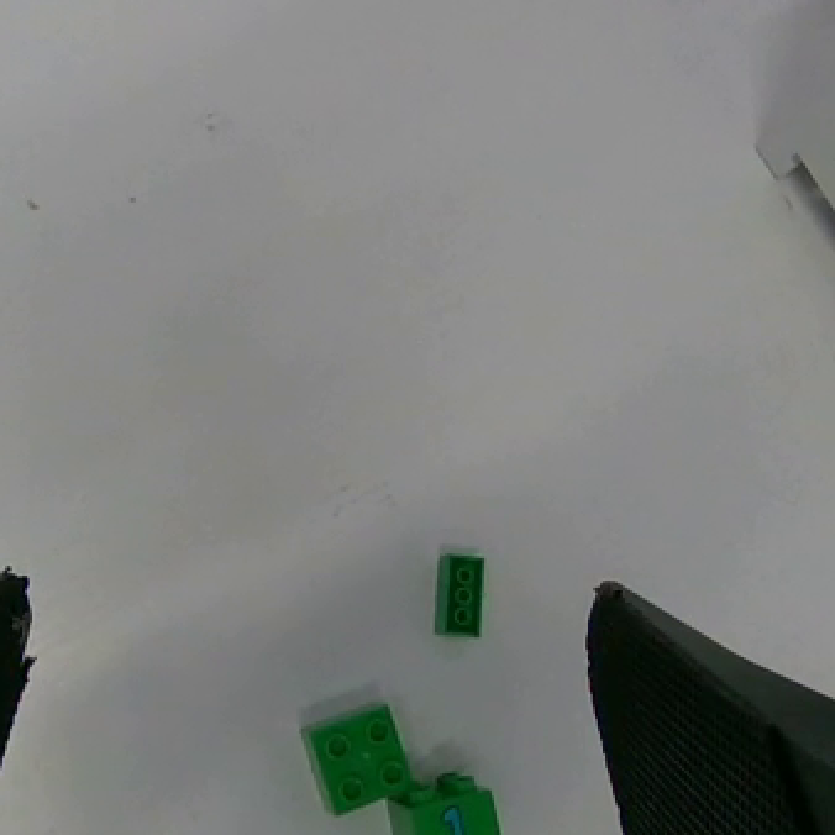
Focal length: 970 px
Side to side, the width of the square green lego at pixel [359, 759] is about 1.3 in.
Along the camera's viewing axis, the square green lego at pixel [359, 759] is 13.8 in out.
